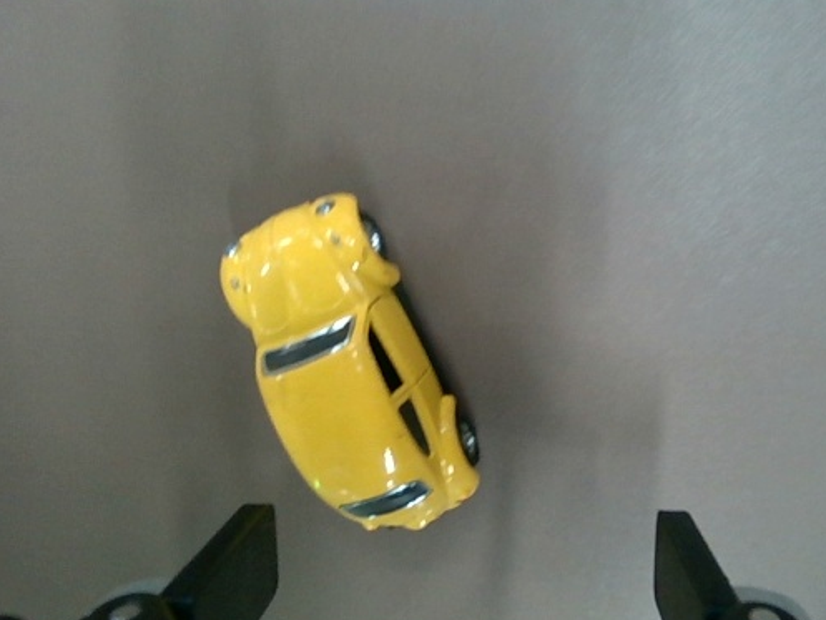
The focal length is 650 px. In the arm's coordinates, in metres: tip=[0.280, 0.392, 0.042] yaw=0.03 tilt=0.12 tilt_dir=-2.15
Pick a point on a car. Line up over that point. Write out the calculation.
Car: at (344, 371)
Spot straight below the gripper: (483, 476)
Offset right in the picture ≈ -0.034 m
Offset up in the picture ≈ 0.042 m
Picture right, in the arm's axes = (cos(yaw), sin(yaw)) = (cos(0.03), sin(0.03)) = (1.000, 0.030)
Picture up, in the arm's axes = (-sin(yaw), cos(yaw)) = (-0.030, 1.000)
Move = offset right × picture right + offset up × picture up = -0.034 × (1.000, 0.030) + 0.042 × (-0.030, 1.000) = (-0.035, 0.041) m
Target = tip + move = (0.280, 0.392) + (-0.035, 0.041) = (0.245, 0.433) m
Distance to move = √((-0.035)² + 0.041²) = 0.054 m
Lined up to begin with (within 0.02 m)? 0.054 ≥ 0.02, so no
